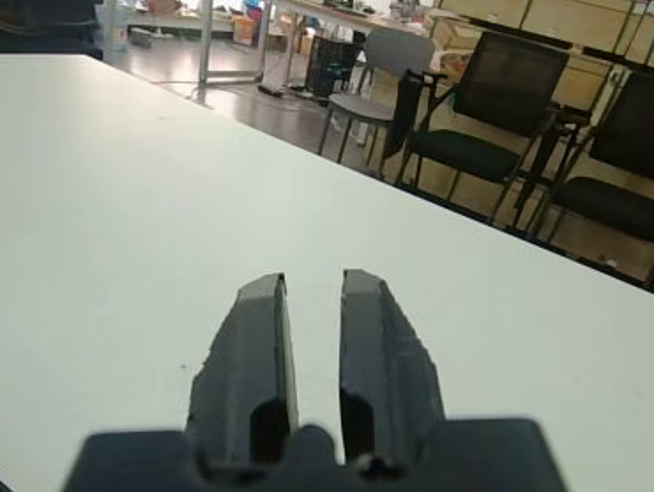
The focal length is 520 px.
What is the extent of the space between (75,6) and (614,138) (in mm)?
2494

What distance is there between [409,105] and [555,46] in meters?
0.968

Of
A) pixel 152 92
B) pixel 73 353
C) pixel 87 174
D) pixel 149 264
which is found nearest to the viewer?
pixel 73 353

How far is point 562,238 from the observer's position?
270.3 centimetres

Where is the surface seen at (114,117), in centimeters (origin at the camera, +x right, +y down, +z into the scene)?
(-26.9, -16.0, 68.3)

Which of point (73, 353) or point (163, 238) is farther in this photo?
point (163, 238)

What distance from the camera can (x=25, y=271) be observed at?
34.2 cm

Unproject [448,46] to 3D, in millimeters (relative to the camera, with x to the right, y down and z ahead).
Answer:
(714, -1162, 3262)

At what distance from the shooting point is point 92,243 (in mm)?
395

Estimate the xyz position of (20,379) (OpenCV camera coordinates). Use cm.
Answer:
(-15.5, 6.7, 25.7)

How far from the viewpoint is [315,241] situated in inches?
19.19

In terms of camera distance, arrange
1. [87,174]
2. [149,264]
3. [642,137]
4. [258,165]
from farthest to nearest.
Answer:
[642,137] > [258,165] > [87,174] > [149,264]

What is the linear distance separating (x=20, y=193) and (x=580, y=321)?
0.490 meters

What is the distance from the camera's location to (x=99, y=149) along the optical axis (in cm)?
57.2

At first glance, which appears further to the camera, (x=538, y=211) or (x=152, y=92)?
(x=538, y=211)

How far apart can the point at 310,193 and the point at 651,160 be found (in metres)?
2.379

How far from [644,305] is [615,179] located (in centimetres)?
237.3

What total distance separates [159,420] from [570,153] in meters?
2.734

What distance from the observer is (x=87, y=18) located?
2475mm

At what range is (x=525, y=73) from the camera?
2.733m

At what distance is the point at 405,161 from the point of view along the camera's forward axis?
2753 millimetres

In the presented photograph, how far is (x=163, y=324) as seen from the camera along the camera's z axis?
0.325 metres

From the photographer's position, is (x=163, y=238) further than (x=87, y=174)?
No
